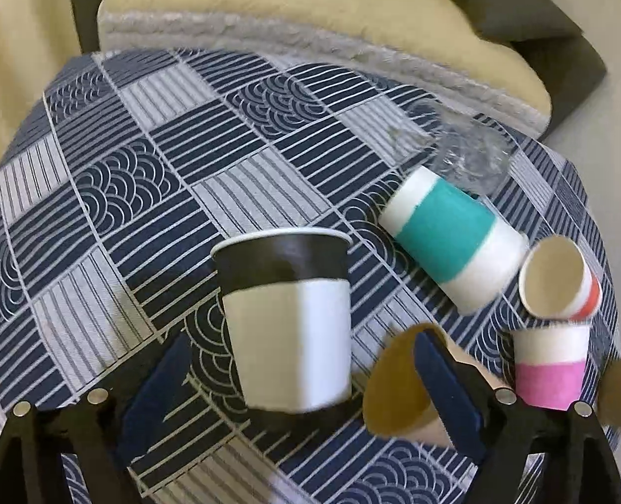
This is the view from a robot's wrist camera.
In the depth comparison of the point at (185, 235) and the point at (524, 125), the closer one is the point at (185, 235).
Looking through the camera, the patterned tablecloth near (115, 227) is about 7.2 inches away.
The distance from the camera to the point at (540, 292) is 8.8 inches.
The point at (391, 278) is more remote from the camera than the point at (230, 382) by 1.9 inches.
